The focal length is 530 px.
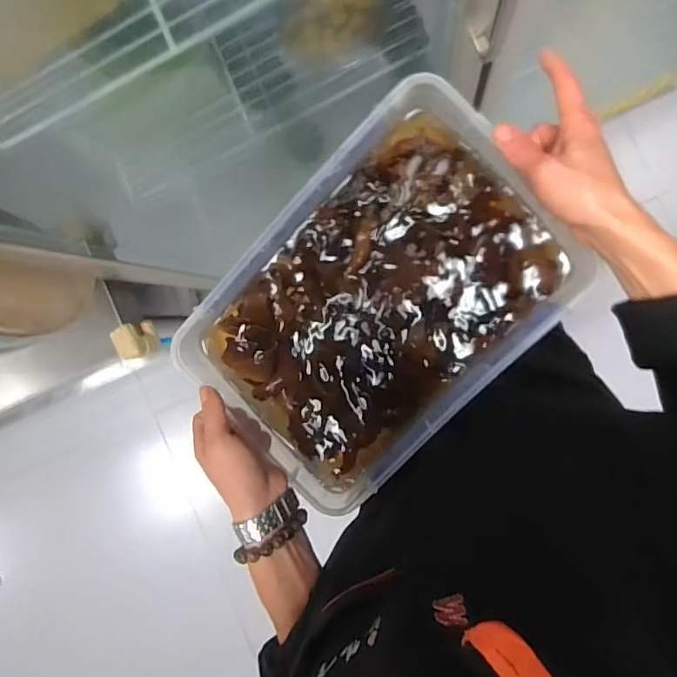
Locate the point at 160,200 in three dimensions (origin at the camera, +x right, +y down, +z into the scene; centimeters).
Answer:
(-29.4, -22.8, 86.9)

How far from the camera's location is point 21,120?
568 mm

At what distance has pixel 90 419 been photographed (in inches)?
81.38

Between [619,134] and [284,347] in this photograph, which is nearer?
[284,347]

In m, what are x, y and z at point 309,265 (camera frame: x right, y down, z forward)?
(-0.030, -0.075, 0.542)

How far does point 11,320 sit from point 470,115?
52.1cm

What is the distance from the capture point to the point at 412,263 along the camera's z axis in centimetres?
53.6

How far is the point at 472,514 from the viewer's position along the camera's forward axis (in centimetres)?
71.7

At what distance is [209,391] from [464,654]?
1.564ft

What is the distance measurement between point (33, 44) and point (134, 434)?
1.867m

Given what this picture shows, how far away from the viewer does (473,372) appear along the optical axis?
0.520 m

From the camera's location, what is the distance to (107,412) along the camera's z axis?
2.081 m

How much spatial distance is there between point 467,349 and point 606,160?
0.213 metres

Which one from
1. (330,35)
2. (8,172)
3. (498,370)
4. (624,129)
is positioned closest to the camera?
(498,370)

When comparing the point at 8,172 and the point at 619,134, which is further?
the point at 619,134

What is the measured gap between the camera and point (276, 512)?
469mm

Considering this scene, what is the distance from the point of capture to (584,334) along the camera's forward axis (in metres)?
0.804

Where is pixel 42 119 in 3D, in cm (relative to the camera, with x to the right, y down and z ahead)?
(-32.5, -24.0, 57.7)

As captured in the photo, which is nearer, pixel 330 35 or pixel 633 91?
pixel 330 35

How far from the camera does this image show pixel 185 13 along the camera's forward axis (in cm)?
53.8

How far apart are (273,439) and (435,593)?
33.6cm

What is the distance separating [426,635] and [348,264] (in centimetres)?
50.0

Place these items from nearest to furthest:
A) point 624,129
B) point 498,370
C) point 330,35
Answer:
point 498,370 → point 330,35 → point 624,129
